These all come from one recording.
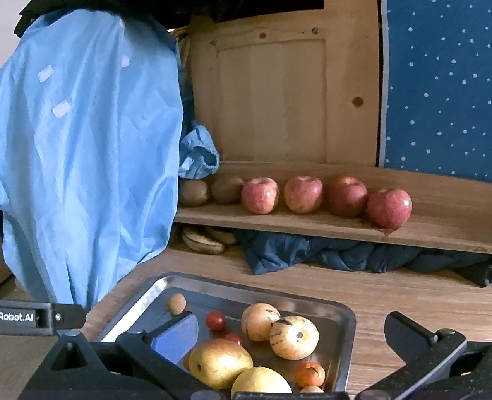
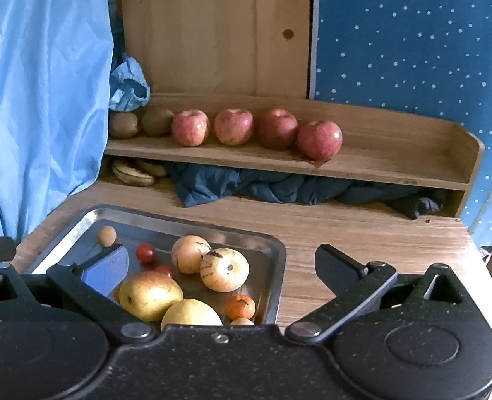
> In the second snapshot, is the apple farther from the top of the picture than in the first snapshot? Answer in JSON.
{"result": "no"}
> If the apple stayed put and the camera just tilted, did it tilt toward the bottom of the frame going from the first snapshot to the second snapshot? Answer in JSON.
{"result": "yes"}
